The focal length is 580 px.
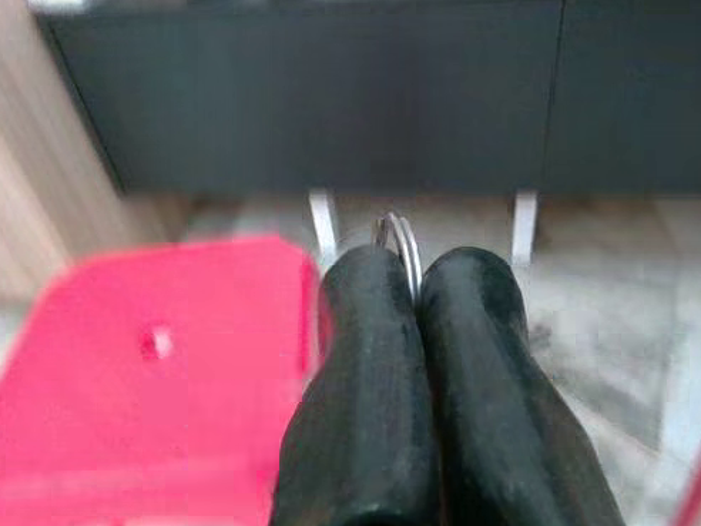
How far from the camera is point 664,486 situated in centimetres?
78.0

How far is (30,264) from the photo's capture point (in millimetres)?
1004

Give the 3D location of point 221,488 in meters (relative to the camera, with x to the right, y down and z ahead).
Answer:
(-0.088, 0.153, 0.395)

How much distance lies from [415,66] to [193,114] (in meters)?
0.364

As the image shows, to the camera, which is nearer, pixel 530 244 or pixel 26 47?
pixel 26 47

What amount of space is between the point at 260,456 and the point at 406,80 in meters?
0.630

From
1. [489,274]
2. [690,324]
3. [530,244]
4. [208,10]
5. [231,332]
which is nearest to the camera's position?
[489,274]

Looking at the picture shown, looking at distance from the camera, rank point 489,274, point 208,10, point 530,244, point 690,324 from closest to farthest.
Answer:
point 489,274 < point 208,10 < point 690,324 < point 530,244

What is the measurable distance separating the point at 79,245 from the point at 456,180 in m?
0.635

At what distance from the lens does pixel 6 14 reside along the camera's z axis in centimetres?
82.8

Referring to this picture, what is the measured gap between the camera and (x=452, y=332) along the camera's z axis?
7.5 centimetres

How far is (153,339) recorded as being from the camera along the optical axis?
499 mm

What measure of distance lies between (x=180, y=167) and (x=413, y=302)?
3.231 ft

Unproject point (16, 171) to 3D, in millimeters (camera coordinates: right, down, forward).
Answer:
(-489, -134, 863)

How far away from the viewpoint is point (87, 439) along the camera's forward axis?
1.397ft

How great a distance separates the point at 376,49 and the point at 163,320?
1.714 ft

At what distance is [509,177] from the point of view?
930 mm

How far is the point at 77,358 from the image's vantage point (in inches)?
19.43

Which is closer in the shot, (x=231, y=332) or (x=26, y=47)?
(x=231, y=332)

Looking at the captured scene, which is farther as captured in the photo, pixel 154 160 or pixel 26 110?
pixel 154 160

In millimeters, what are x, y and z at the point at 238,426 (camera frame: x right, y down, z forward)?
(-80, 117, 417)

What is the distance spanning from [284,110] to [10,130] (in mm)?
390

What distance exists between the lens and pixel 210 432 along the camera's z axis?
417 mm
